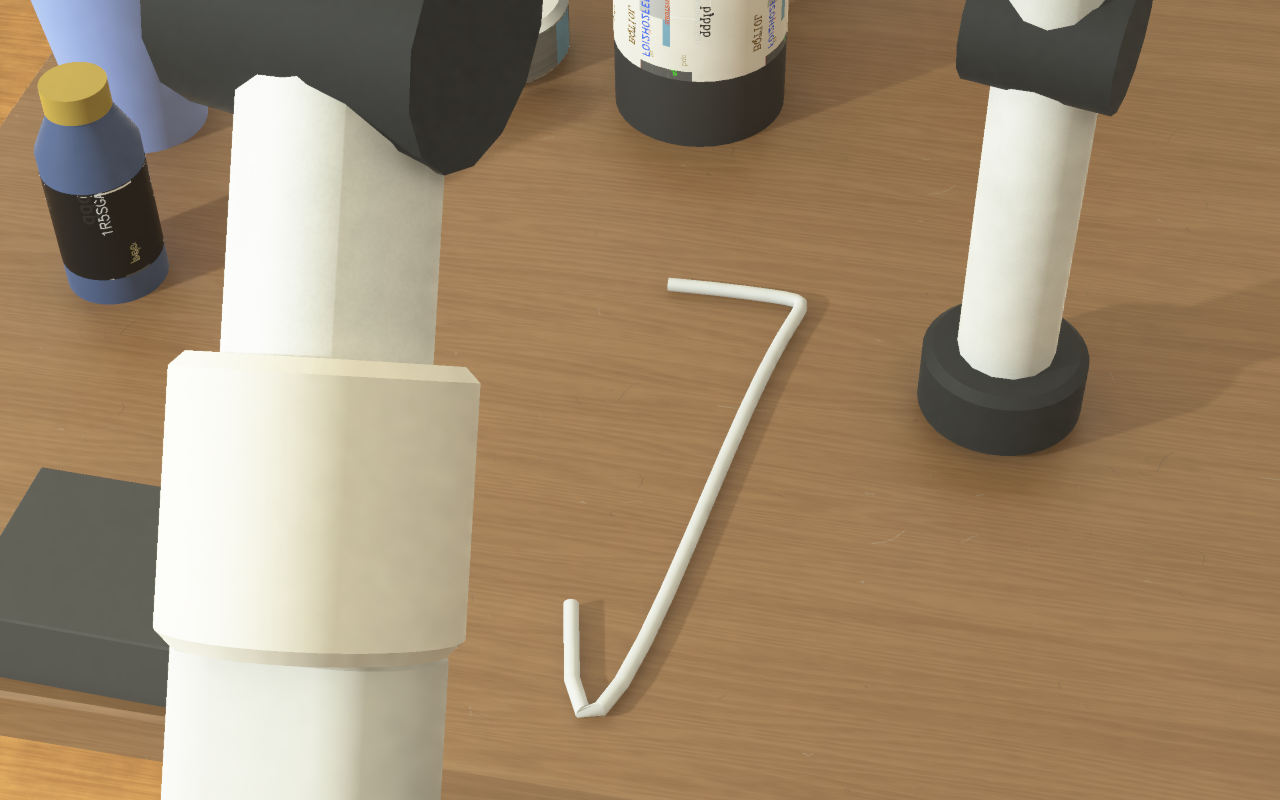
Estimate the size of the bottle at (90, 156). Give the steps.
True span ≈ 11.5 cm
Edges: (66, 63), (128, 301)
Apparent span = √((128 − 66)² + (301 − 63)²) = 246 px
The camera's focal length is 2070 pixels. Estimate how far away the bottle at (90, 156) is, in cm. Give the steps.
Depth = focal length × true span ÷ apparent span = 2070 × 11.5 ÷ 246 = 96.8 cm
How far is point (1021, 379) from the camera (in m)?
0.88
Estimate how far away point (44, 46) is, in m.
2.77
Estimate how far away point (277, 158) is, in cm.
38.7
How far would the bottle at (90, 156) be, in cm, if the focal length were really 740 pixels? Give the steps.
Depth = focal length × true span ÷ apparent span = 740 × 11.5 ÷ 246 = 34.6 cm
